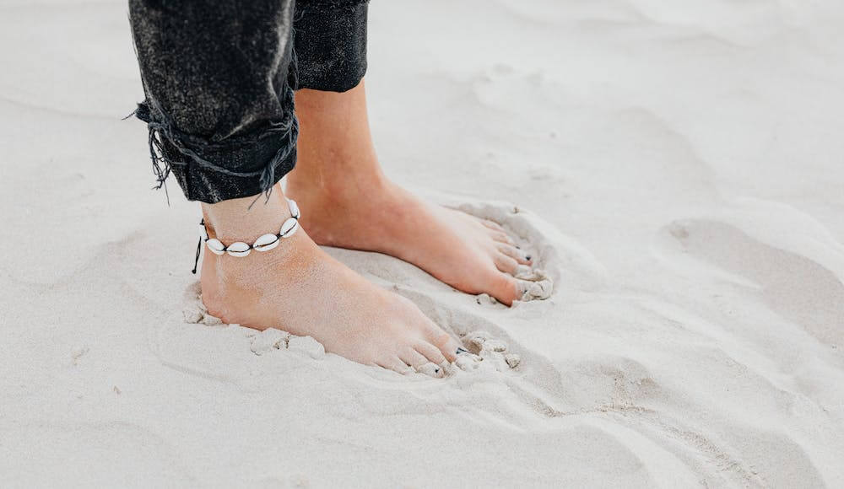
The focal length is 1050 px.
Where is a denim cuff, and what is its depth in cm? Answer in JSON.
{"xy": [223, 157], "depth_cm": 88.4}
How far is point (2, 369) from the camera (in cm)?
96.6
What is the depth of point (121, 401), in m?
0.940
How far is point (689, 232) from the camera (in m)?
1.227
